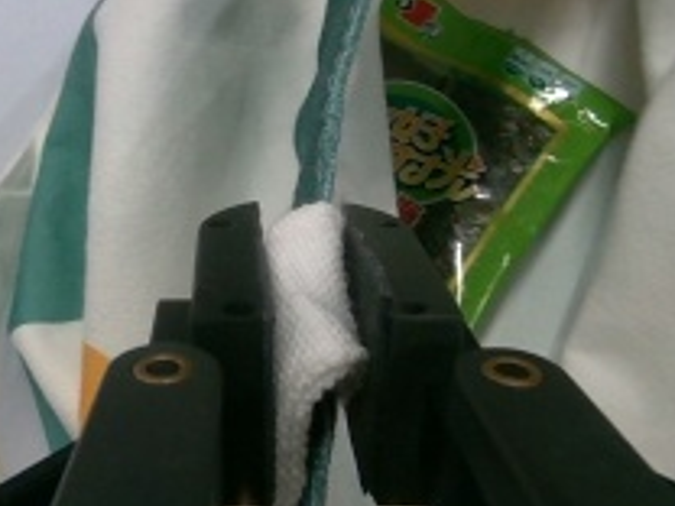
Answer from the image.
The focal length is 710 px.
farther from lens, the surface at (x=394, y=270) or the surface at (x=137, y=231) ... surface at (x=137, y=231)
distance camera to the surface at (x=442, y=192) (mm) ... 237
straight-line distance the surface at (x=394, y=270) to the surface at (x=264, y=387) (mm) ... 24
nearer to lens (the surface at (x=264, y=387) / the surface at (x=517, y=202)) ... surface at (x=264, y=387)
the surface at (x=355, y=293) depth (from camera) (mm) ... 101
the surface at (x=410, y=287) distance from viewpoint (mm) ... 90
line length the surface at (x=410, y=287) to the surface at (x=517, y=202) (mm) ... 156
